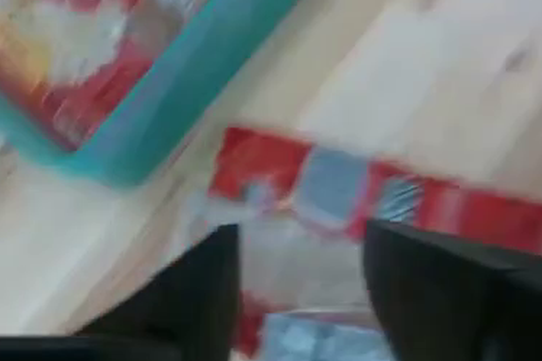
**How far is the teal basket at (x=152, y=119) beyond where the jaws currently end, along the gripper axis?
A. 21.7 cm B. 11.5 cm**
B

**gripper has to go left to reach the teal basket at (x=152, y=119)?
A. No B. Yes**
B

